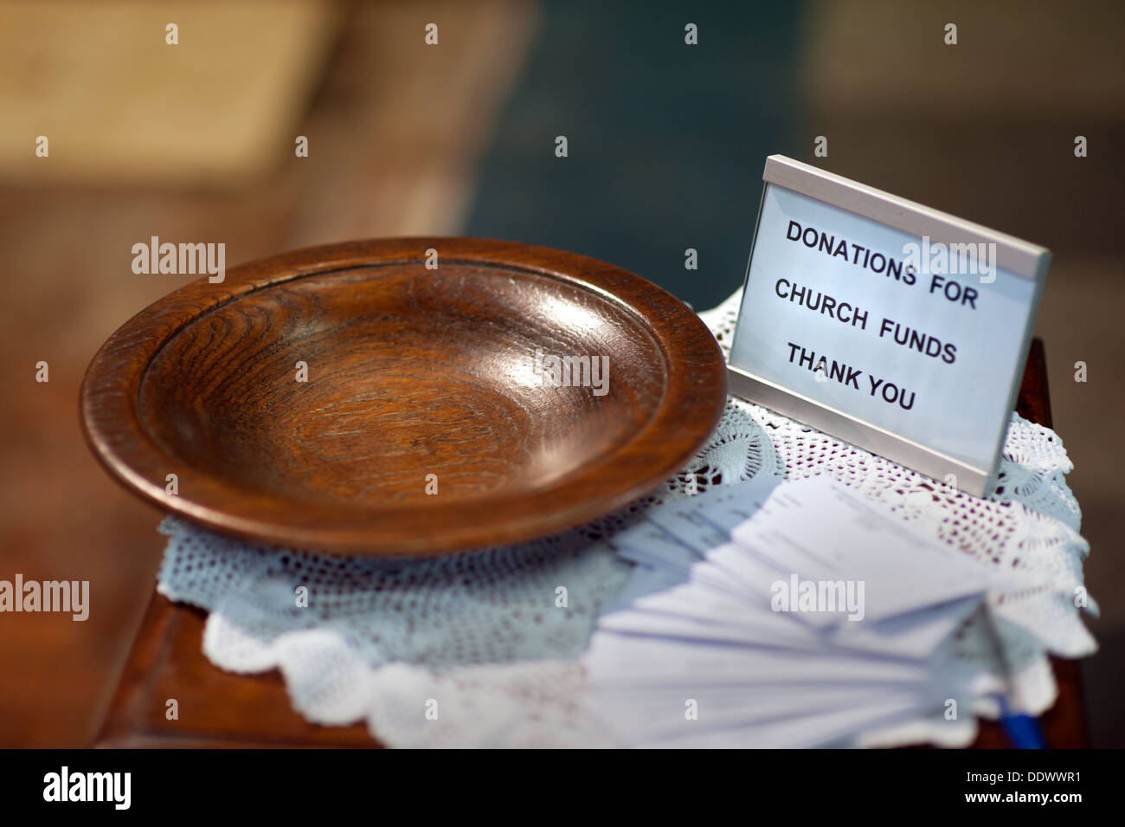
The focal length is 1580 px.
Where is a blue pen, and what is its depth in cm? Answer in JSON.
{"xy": [1011, 718], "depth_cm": 58.6}
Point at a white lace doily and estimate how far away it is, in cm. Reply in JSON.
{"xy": [536, 642], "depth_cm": 61.1}
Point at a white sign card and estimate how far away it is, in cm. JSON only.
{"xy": [887, 320], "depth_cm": 68.5}
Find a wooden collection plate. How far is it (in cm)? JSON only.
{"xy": [401, 395], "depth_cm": 73.2}
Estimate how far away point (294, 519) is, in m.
0.588
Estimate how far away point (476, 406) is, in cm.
72.4
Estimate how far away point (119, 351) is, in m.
0.682
